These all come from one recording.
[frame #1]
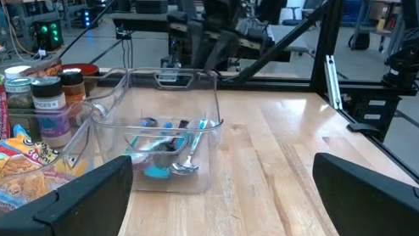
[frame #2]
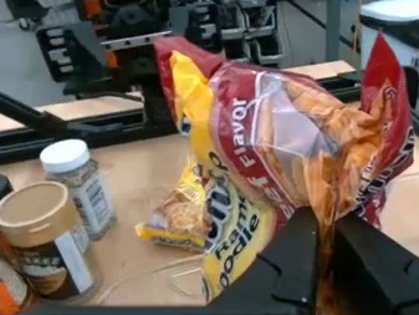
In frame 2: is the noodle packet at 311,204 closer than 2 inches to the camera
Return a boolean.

false

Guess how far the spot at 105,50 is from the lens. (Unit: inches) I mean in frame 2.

17.8

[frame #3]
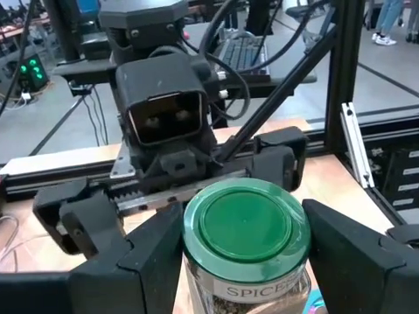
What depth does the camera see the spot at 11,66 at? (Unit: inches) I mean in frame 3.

156.9

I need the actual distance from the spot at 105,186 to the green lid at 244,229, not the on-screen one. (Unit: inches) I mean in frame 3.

5.0

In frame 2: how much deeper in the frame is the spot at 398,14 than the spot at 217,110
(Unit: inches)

73.2

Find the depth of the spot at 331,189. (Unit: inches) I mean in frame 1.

3.8

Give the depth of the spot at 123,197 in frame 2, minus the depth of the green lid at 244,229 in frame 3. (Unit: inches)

18.3

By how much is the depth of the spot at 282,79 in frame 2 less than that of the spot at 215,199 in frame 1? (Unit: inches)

10.0

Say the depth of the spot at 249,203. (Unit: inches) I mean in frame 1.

14.6

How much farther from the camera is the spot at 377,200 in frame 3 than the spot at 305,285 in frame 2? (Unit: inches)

14.6

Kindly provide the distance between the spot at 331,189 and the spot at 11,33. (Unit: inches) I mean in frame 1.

188.0

